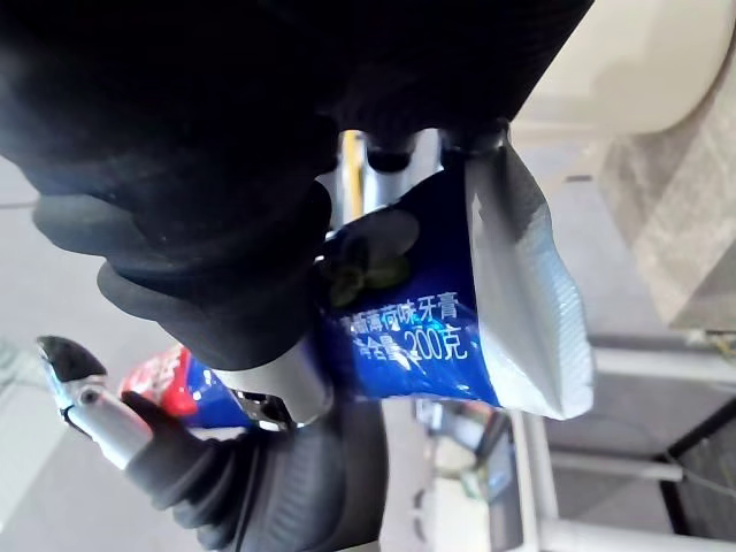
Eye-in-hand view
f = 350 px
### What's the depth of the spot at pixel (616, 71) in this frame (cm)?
Roughly 16.8 centimeters.

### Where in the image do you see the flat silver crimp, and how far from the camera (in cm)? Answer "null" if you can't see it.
(534, 311), 9.0 centimeters

